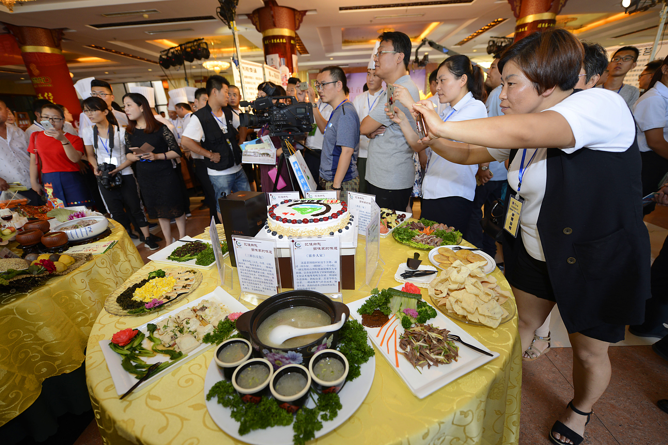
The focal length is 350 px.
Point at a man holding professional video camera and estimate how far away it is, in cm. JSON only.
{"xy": [217, 141], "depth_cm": 282.5}
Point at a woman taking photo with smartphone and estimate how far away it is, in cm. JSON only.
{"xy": [439, 170], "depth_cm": 183.0}
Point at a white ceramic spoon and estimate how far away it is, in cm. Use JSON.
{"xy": [299, 331], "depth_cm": 85.0}
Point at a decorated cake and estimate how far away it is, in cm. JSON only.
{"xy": [308, 218], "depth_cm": 121.6}
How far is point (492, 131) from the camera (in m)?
0.946
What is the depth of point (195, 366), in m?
0.895
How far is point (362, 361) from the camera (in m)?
0.859
